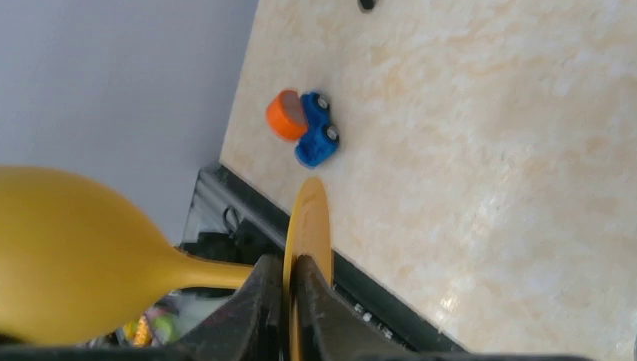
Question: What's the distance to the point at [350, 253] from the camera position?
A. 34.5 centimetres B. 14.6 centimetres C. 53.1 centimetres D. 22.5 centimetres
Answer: C. 53.1 centimetres

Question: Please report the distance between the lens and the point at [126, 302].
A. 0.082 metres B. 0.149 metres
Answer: B. 0.149 metres

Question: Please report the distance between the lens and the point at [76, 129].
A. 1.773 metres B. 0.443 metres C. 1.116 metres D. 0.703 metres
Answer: D. 0.703 metres

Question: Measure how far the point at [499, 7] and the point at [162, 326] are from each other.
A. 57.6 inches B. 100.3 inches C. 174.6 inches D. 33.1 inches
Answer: D. 33.1 inches

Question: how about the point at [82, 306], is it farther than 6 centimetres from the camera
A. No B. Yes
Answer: B. Yes

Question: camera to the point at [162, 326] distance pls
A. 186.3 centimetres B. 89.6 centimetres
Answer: B. 89.6 centimetres

